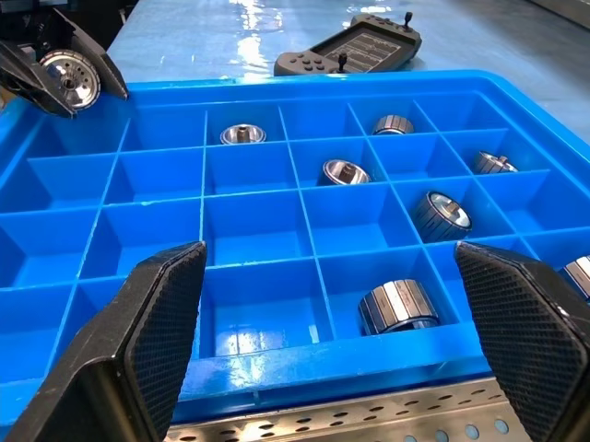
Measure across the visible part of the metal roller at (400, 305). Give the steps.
Physical size ~ 3.2 cm
Edges: (360, 311), (430, 301)
Size in the image = sqrt((430 - 360)**2 + (311 - 301)**2) = 71 px
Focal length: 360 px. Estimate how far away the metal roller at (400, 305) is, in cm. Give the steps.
Distance from the camera = focal length * physical size / size in the image = 360 * 3.2 / 71 = 16.2 cm
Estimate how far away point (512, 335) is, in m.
0.076
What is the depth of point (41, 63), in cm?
20.5
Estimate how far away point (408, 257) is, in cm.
18.5
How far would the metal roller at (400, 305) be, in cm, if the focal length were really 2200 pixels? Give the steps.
Distance from the camera = focal length * physical size / size in the image = 2200 * 3.2 / 71 = 99.2 cm
